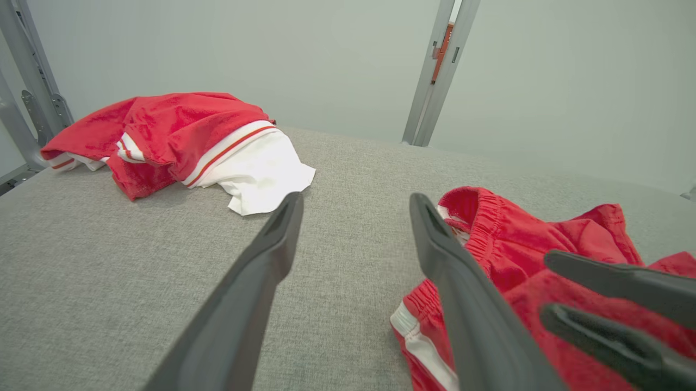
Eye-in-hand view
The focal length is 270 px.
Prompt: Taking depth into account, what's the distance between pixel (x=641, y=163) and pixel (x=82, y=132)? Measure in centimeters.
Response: roughly 127.6 centimeters

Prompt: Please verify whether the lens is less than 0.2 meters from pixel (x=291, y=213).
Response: yes

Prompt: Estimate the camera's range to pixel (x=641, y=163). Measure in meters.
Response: roughly 0.766 meters

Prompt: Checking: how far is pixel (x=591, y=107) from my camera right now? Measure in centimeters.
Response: roughly 67.9 centimeters

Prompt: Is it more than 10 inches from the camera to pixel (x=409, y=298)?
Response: no

